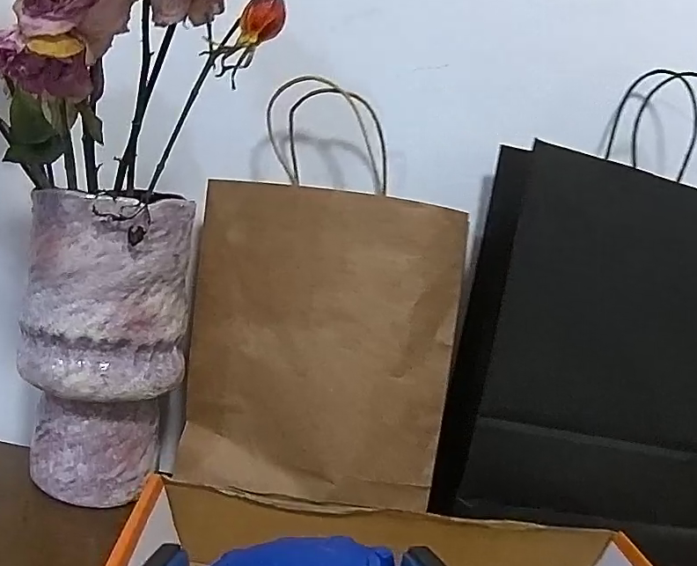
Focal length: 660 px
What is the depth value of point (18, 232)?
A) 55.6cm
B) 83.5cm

A

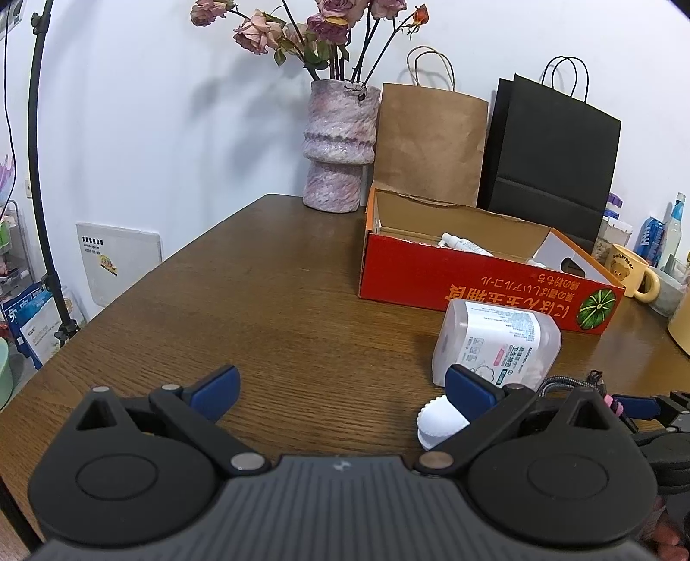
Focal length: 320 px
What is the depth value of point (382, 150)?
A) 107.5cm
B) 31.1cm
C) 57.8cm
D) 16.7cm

C

